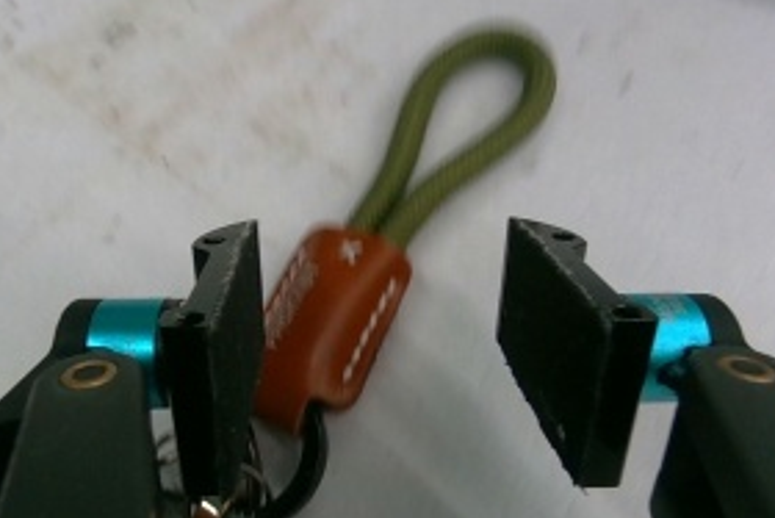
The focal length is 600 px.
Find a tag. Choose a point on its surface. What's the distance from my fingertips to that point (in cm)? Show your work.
Where the fingertips would meet: at (381, 336), depth ≈ 11.2 cm
Tag: at (341, 286), depth ≈ 11.7 cm
Ahead = object depth - fingertip depth = 11.7 - 11.2 = 0.5 cm
Right of the fingertips ≈ -0.7 cm
Down from the fingertips ≈ -0.9 cm
Distance = √(ahead² + right² + down²) = √(0.5² + (-0.7)² + (-0.9)²) = 1.2 cm
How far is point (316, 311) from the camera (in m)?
0.113
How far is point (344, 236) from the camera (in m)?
0.121
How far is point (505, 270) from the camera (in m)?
0.101
